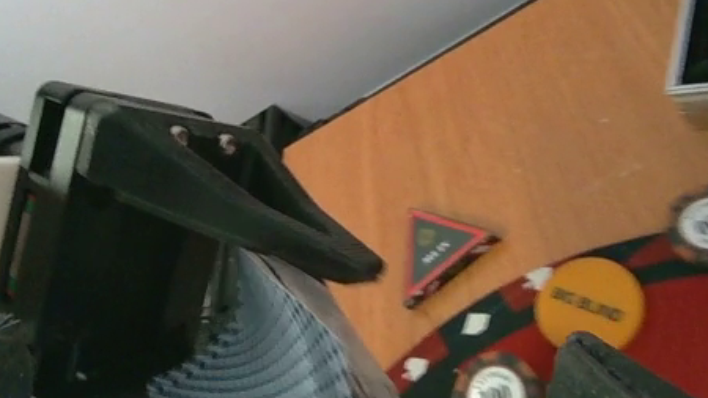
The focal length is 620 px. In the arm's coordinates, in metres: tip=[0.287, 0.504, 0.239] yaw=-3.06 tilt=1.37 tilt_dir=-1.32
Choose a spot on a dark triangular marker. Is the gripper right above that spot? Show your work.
Dark triangular marker: pixel (447, 244)
Spot straight below the gripper: (315, 359)
Gap right in the image ~ -0.065 m, ignoring height (the point only appears right of the landing spot because of the viewpoint)
Gap up in the image ~ 0.177 m
Image right, in the arm's axes = (cos(yaw), sin(yaw)) = (cos(-3.06), sin(-3.06)) = (-0.997, -0.082)
Image up, in the arm's axes = (-sin(yaw), cos(yaw)) = (0.082, -0.997)
Move = gap right * image right + gap up * image up = -0.065 * (-0.997, -0.082) + 0.177 * (0.082, -0.997) = (0.079, -0.171) m
Target = tip + move = (0.287, 0.504) + (0.079, -0.171) = (0.366, 0.333) m
Length of the move = sqrt(0.079**2 + (-0.171)**2) = 0.188 m
Lined up (within 0.02 m)? 0.188 >= 0.02, so no
